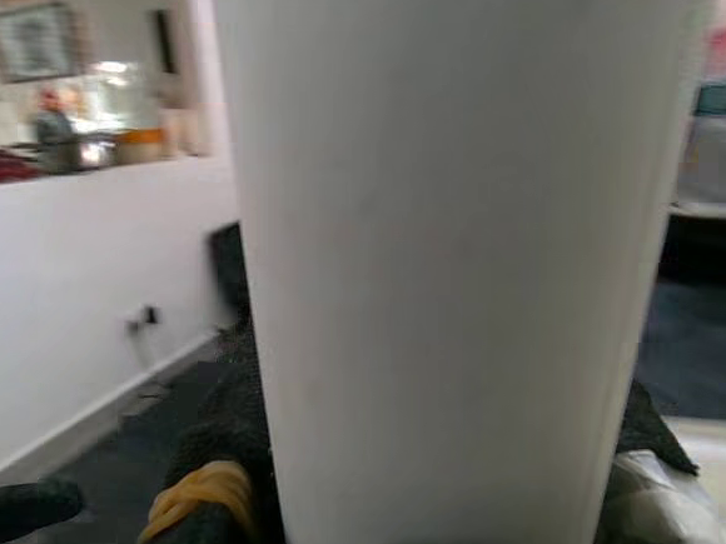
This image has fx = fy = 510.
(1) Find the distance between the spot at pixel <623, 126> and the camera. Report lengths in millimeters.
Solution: About 46 mm from the camera.
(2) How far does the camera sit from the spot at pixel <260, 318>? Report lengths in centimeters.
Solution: About 6.1 cm.
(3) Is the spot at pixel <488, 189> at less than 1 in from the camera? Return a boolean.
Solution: False
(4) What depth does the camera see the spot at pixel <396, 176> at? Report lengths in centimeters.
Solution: 4.7 cm.
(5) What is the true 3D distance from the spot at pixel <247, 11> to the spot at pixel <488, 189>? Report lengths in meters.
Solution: I get 0.028 m.
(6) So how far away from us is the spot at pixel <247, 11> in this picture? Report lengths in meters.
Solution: 0.046 m from the camera.
